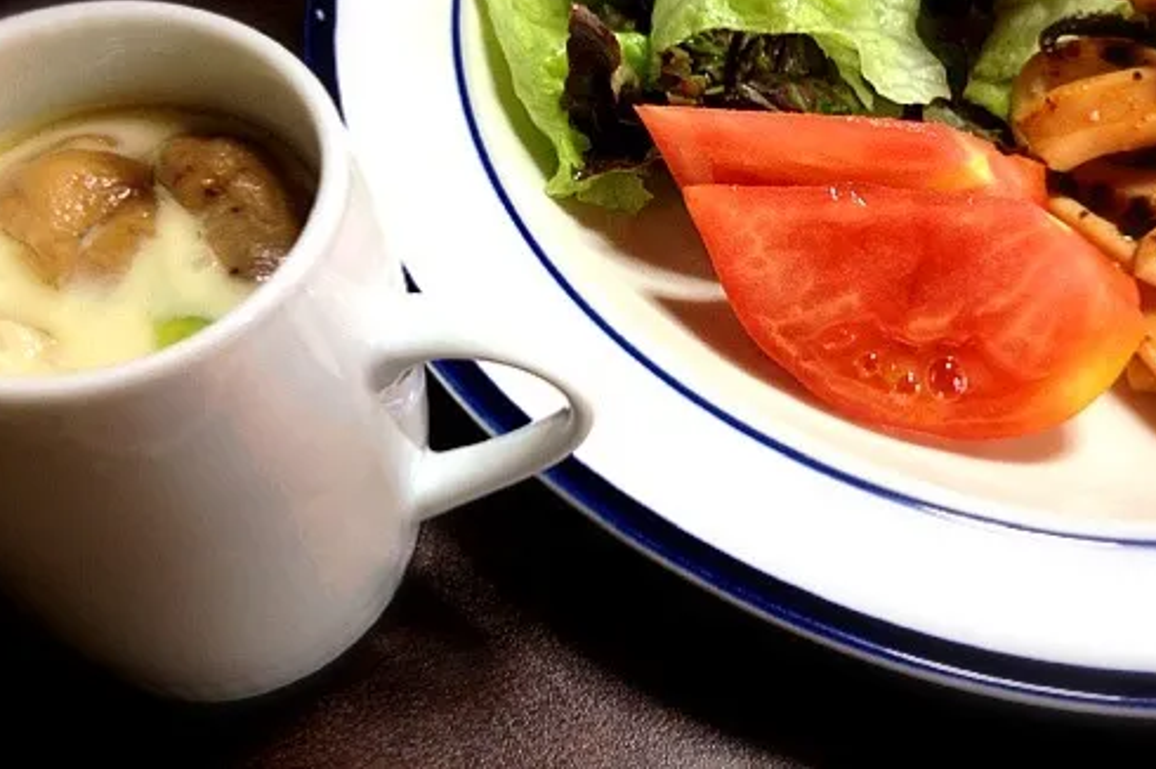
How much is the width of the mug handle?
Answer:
Around 0.027 metres.
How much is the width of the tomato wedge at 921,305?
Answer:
Around 0.035 metres.
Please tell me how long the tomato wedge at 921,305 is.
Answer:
Around 0.063 metres.
